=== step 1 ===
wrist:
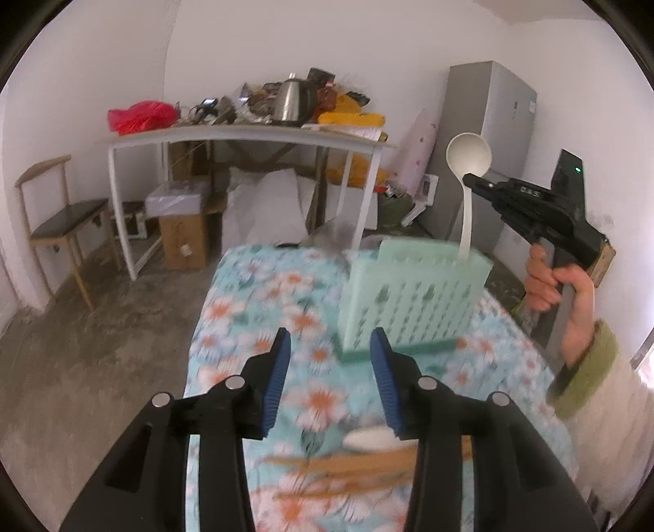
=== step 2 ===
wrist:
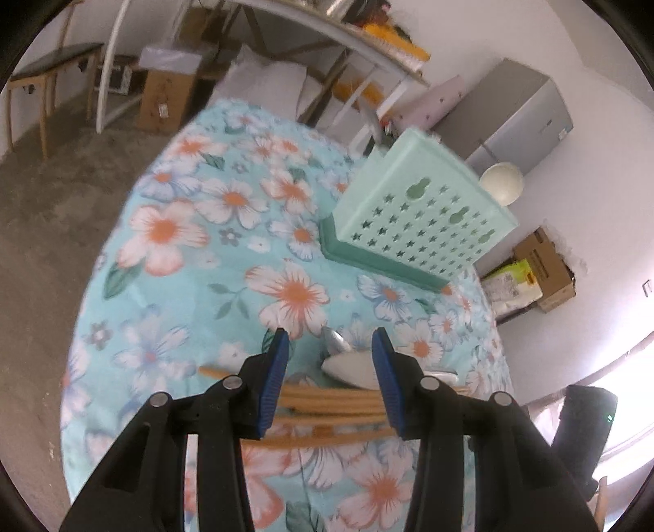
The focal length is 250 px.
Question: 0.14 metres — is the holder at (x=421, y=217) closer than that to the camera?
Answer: nope

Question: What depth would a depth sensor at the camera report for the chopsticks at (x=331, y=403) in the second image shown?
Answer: 0.139 metres

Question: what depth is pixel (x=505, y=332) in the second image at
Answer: 1.491 metres

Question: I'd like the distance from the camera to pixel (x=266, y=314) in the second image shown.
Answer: 0.160 metres

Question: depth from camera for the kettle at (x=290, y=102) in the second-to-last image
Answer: 0.810 metres

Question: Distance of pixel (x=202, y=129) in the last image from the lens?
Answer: 0.231 metres

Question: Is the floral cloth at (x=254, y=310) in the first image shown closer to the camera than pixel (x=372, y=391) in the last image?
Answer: nope

